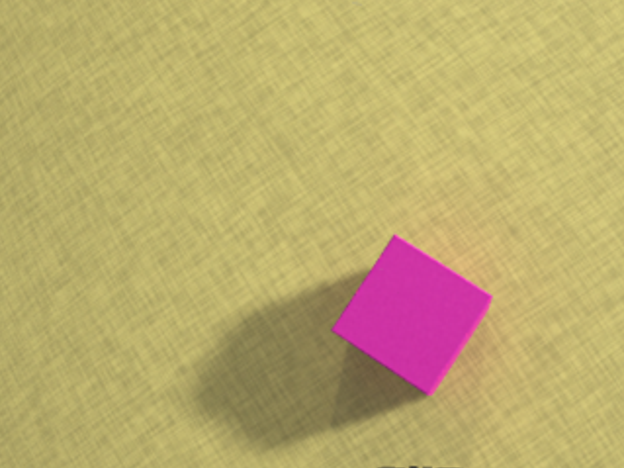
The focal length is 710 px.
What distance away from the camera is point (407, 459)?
0.818 feet

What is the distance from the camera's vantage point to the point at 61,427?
0.281 m

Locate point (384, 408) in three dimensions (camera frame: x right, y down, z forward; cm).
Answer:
(2.7, 6.4, 25.5)

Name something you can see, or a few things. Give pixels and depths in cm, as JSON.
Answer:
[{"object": "block", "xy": [413, 314], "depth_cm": 22.3}]

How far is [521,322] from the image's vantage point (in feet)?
0.825

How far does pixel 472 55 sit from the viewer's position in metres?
0.278

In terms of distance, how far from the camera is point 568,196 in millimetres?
258

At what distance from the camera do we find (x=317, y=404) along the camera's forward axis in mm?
261

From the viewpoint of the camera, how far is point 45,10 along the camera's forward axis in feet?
1.084

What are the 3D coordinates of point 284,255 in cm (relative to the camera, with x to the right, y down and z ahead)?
(-1.1, 0.8, 27.6)

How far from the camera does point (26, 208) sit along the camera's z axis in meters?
0.307
